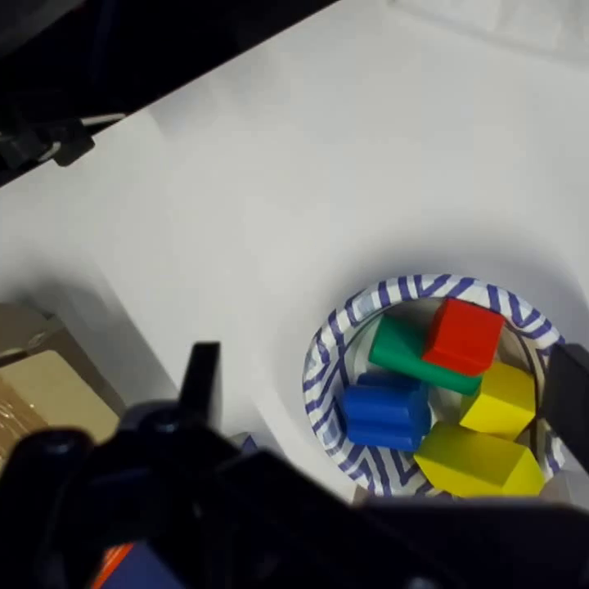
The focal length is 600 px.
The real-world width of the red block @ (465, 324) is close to 3 cm.
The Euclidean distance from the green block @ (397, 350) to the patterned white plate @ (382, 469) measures 8 cm.
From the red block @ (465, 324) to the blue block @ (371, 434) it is 8 cm.
